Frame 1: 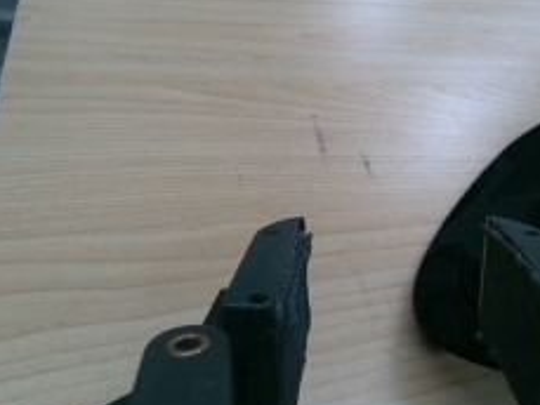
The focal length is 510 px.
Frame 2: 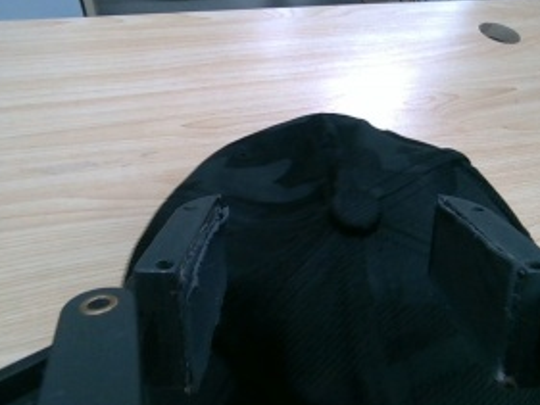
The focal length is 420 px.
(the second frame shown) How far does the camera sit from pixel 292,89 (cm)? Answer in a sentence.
The camera is 36.7 centimetres from pixel 292,89.
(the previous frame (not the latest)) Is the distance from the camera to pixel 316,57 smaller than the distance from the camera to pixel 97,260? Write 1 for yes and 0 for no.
0
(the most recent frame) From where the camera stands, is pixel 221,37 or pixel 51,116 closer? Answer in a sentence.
It looks like pixel 51,116 is nearer.
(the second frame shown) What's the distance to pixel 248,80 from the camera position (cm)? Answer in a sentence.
The depth is 37.1 centimetres.
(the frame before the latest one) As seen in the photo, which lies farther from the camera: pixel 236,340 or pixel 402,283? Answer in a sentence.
Pixel 402,283 is further.
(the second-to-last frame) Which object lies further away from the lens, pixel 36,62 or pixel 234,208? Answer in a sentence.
Pixel 36,62 is deeper.
